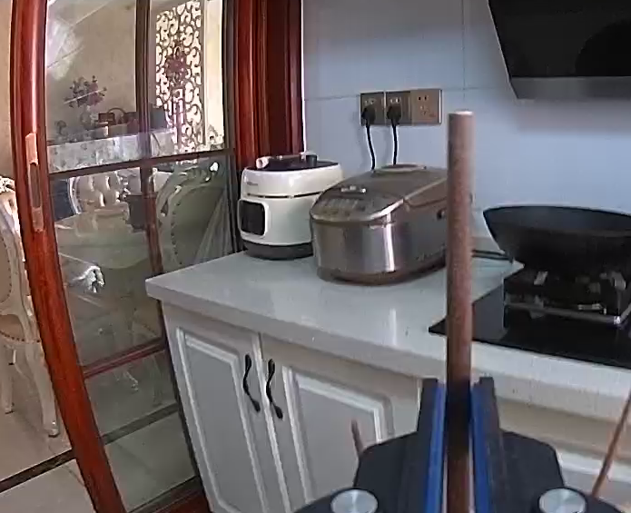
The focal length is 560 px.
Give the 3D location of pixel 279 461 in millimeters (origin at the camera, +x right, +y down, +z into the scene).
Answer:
(-95, 443, 1174)

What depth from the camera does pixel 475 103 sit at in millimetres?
1288

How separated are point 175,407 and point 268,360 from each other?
2.231 feet

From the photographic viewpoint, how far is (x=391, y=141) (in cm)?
148.0

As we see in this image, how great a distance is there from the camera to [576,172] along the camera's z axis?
1.14 metres

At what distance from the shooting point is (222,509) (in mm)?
1461

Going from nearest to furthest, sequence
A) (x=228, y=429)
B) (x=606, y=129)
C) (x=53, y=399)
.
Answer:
1. (x=606, y=129)
2. (x=228, y=429)
3. (x=53, y=399)

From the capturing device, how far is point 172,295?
1280 millimetres

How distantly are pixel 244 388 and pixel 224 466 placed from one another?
1.162ft

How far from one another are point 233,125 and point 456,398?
1624 mm

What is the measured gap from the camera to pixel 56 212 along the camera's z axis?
4.301 feet

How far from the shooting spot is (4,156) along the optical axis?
426.0 cm

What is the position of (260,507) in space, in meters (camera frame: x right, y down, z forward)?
(-0.165, 0.615, 1.304)

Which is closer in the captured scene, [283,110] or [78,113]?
[78,113]

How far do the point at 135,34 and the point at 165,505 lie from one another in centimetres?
133.9

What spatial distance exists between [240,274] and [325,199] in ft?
0.95

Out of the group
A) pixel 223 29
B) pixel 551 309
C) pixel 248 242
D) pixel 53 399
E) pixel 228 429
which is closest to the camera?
pixel 551 309

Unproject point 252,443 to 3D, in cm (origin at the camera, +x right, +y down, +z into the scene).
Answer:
(-15.6, 41.8, 122.6)

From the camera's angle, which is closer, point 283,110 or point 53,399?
point 283,110

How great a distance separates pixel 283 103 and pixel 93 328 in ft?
2.79

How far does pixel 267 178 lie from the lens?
138.2 cm

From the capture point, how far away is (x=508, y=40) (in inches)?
40.60

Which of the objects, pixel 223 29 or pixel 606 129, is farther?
pixel 223 29
